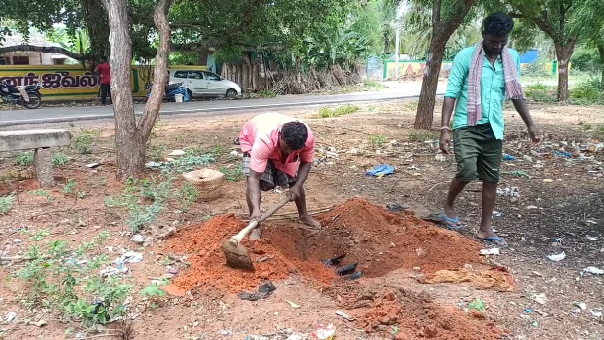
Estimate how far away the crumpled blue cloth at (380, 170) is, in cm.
656.6
